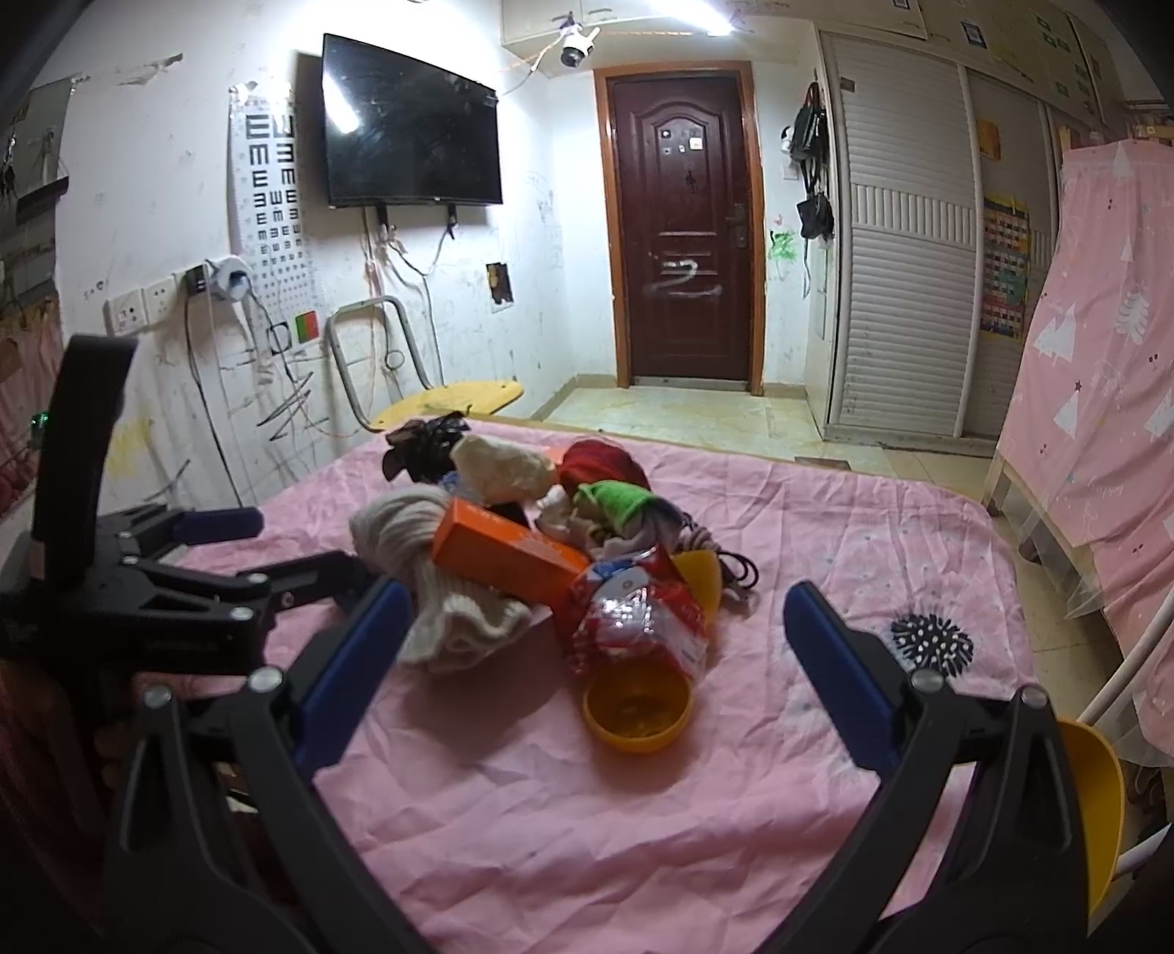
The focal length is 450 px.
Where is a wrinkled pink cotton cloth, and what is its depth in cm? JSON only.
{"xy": [515, 836], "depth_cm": 11.7}
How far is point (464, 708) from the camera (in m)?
0.174
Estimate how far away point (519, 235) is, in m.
2.012
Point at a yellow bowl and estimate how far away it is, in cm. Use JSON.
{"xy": [637, 704], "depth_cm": 16.9}
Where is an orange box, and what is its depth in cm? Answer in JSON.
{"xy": [478, 544], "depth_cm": 18.3}
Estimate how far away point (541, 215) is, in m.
2.206
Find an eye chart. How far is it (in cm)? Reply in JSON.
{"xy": [271, 243], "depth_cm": 78.2}
